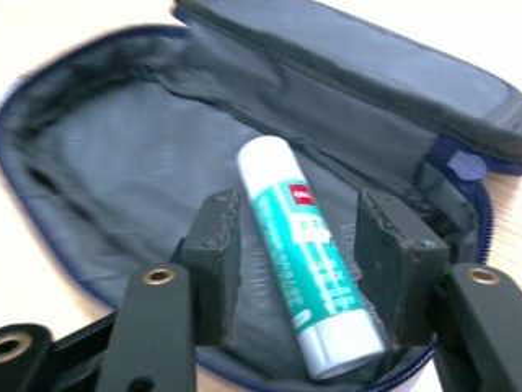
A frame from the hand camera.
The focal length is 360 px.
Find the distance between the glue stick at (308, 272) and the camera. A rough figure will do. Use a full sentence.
The distance between the lens and the glue stick at (308, 272) is 11 centimetres.
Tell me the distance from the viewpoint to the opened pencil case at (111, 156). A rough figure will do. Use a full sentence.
Seen from the camera, the opened pencil case at (111, 156) lies at a depth of 19 centimetres.
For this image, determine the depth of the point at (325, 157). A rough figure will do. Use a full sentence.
The camera sees the point at (325, 157) at a depth of 18 centimetres.
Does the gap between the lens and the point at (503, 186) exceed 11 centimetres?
yes
